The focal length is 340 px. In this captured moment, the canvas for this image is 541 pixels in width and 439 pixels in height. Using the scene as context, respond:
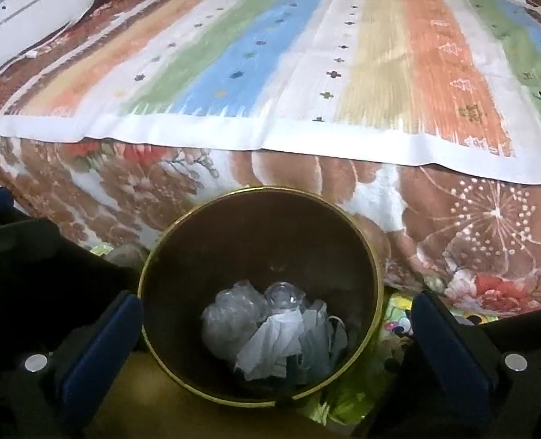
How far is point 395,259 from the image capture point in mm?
385

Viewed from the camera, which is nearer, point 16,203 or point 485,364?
point 485,364

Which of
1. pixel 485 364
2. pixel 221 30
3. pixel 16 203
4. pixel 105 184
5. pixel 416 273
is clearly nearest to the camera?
pixel 485 364

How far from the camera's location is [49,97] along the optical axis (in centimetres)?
53.4

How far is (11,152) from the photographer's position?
1.808 feet

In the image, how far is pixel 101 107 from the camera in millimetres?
468

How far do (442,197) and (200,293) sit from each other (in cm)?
32.5

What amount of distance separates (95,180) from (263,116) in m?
0.32

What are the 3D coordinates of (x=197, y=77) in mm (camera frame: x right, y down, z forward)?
(-112, -216, 472)

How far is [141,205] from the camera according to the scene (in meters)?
0.52

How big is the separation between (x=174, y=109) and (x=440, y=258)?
0.39 m

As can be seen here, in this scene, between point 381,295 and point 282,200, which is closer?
point 381,295

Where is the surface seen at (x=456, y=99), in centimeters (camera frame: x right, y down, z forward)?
(24.7, -15.7, 37.4)

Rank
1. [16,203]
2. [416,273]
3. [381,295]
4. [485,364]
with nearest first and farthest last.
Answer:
[485,364] < [381,295] < [416,273] < [16,203]

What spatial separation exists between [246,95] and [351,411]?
0.55 metres

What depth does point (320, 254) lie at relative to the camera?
0.44 metres

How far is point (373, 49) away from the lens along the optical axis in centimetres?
47.8

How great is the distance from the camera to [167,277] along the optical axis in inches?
14.85

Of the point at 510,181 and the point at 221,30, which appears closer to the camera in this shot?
the point at 510,181

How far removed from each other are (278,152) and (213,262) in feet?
0.58

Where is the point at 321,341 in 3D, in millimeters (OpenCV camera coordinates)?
(71, 172, 445)

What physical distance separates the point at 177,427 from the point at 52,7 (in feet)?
4.58

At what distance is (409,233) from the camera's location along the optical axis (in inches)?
13.83
